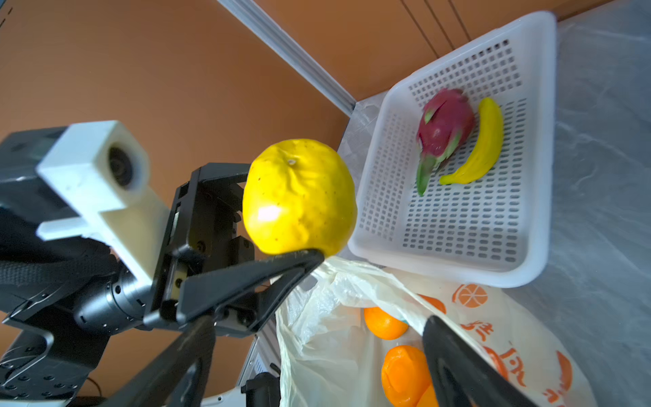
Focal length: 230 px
If the banana is the target, which direction of camera turn would worsen the aim, right or left?
left
With y growing downward, would a filter keeping objects whose y is smaller than the y of the banana keep the orange at (x=387, y=328)?
no
If the gripper were lined up over the orange at (x=387, y=328) but meant to reach the banana, which way should it shift in the image, right or left?
right
Laying a cloth over one half of the frame, right or left, which half leaves the basket at (x=469, y=233) covered?
right
